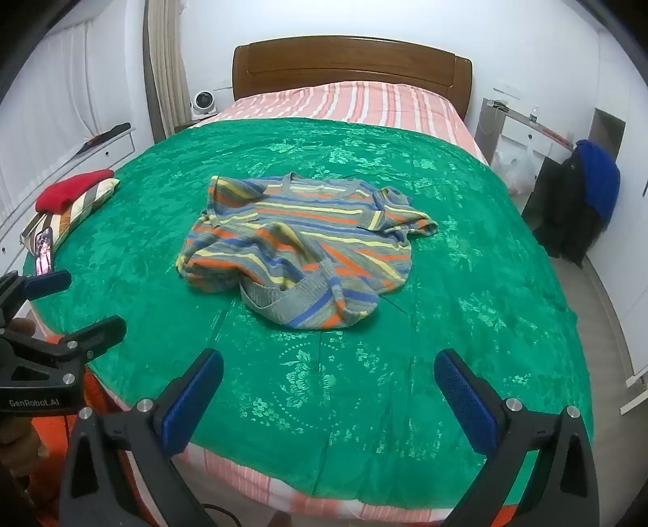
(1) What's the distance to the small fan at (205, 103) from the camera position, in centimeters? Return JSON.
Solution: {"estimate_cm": 178.0}
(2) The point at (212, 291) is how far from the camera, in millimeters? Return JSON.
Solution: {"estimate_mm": 326}
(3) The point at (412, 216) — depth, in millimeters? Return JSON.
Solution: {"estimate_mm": 432}
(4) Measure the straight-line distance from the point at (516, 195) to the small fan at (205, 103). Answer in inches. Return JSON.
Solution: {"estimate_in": 109.8}
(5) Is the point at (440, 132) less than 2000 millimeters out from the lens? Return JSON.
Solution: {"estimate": true}
